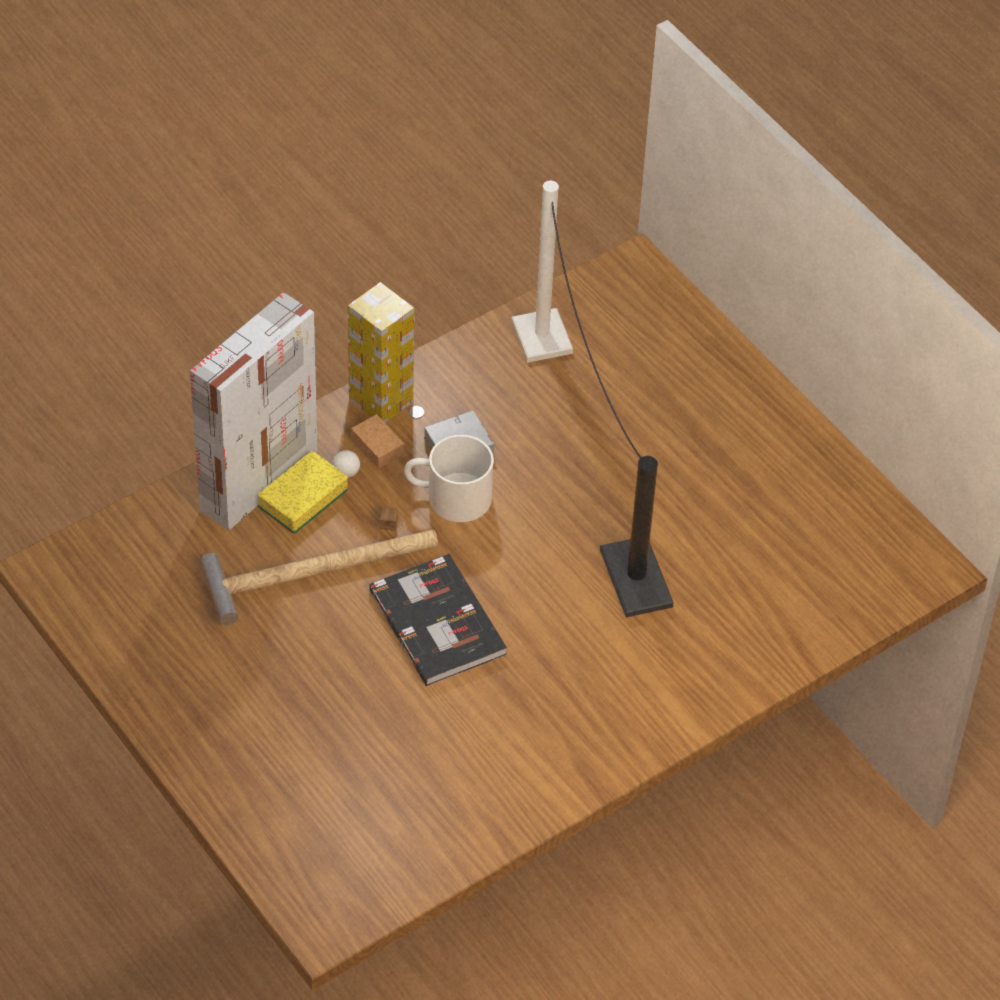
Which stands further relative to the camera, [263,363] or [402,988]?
[402,988]

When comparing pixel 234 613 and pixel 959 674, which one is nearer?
pixel 234 613

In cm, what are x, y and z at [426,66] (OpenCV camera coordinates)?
(-14.1, -83.0, 611.9)

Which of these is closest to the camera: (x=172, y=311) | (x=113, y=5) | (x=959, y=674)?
(x=959, y=674)

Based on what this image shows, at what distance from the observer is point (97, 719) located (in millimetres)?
5153

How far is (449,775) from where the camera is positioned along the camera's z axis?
14.219 feet

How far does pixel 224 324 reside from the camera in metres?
5.692

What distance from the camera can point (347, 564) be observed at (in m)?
4.535

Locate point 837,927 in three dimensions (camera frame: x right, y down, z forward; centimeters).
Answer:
(52.3, 66.2, 494.9)

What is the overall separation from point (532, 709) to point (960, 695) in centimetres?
75.3

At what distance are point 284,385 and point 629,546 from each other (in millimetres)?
545

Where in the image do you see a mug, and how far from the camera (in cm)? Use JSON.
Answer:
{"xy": [457, 477], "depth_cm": 465.4}

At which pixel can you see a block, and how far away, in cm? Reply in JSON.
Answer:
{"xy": [388, 518], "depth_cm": 457.8}

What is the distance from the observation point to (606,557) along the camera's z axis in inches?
179.40

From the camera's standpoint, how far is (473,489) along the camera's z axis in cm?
455.5

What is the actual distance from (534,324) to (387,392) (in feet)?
0.953

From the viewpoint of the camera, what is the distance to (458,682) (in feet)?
14.537

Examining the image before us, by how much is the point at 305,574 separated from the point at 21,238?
153.2 centimetres

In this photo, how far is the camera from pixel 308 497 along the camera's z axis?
458.7cm
